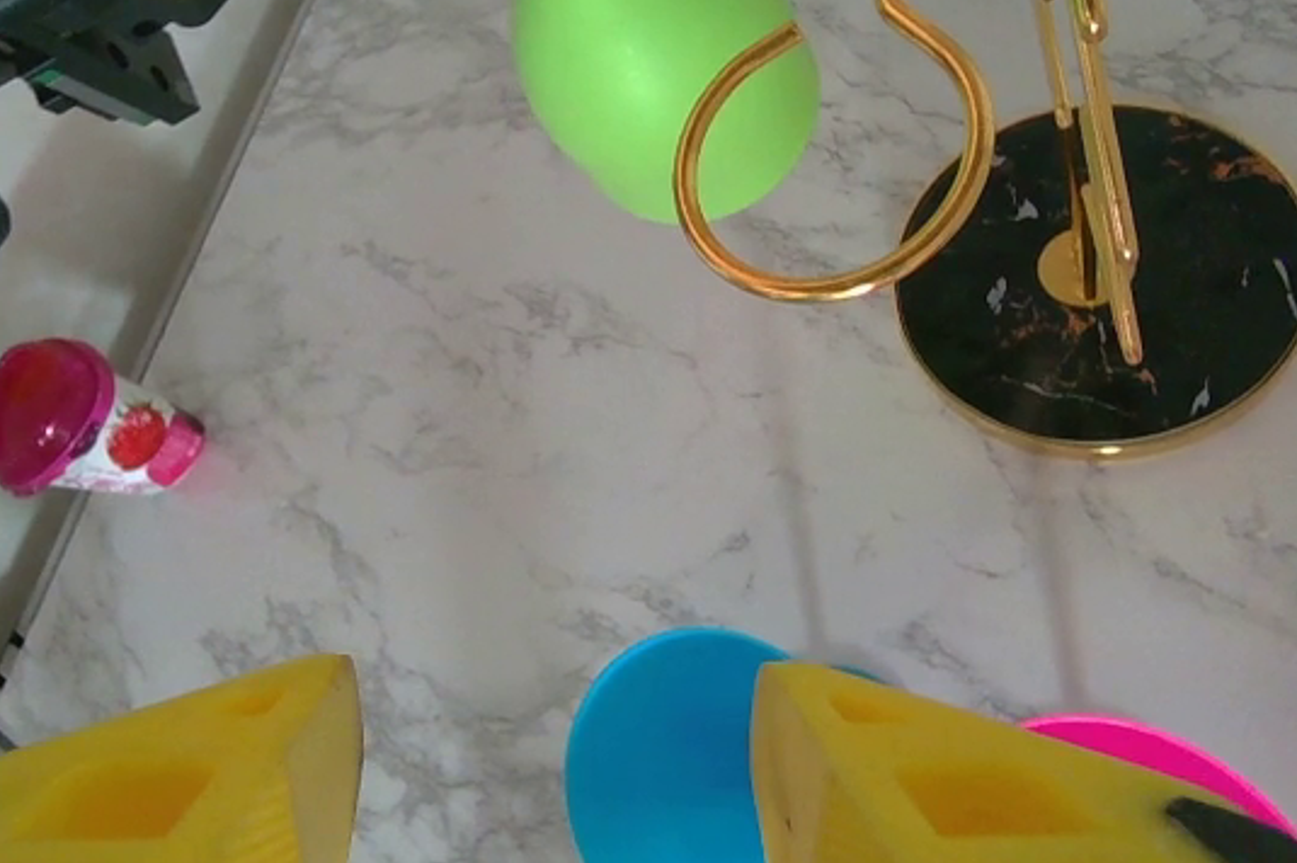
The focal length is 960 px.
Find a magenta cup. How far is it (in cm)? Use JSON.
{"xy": [61, 425], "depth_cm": 55.1}
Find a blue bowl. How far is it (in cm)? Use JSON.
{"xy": [660, 796], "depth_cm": 27.4}
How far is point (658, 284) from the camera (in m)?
0.51
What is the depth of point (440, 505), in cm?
53.2
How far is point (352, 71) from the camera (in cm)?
69.9
